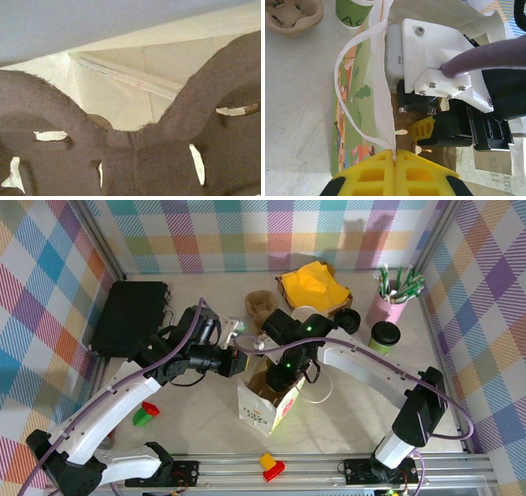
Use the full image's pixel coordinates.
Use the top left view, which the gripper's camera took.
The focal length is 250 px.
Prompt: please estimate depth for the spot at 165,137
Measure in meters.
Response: The camera is 0.062 m from the spot at 165,137.

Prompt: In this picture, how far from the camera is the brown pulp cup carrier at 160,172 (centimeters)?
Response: Its depth is about 6.4 cm.

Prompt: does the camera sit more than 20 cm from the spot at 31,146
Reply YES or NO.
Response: NO

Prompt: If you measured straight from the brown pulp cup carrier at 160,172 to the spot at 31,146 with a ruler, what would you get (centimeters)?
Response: About 6.9 cm.

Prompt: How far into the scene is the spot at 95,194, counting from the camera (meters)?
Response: I'd say 0.106 m.

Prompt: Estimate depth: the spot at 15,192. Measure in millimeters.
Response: Around 120 mm.

